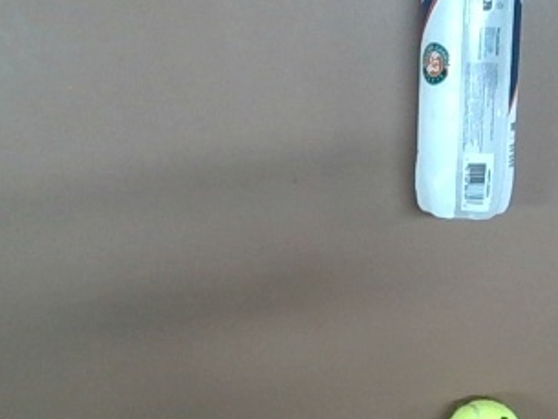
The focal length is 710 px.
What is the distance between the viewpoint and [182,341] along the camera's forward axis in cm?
65.3

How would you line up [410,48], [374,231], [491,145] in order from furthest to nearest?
[374,231] > [410,48] > [491,145]

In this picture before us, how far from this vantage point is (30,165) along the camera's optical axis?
635 mm

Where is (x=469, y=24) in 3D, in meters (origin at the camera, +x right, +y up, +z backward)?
(0.133, 0.130, -0.480)

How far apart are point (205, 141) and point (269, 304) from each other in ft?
0.498

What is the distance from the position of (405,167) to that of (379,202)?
1.45 inches

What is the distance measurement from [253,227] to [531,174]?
240mm

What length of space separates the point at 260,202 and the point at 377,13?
18.4 centimetres

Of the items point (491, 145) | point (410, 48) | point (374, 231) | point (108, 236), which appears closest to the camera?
point (491, 145)

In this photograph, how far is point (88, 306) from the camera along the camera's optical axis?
0.658 m

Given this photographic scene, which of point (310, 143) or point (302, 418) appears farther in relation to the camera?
point (302, 418)

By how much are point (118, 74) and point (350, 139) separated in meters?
0.198

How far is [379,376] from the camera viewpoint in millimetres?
631

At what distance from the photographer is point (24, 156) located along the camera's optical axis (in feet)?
2.079

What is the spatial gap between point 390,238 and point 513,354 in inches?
5.98

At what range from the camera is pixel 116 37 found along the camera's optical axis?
0.596 meters

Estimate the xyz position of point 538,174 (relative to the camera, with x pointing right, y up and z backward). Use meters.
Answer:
(0.216, 0.029, -0.567)

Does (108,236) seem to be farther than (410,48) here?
Yes

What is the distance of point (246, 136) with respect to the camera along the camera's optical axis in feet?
1.965

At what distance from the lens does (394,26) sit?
55.9cm

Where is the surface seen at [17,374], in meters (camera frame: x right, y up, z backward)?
(-0.235, -0.150, -0.686)

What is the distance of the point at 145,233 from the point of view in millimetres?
634

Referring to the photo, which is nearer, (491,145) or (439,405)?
(491,145)
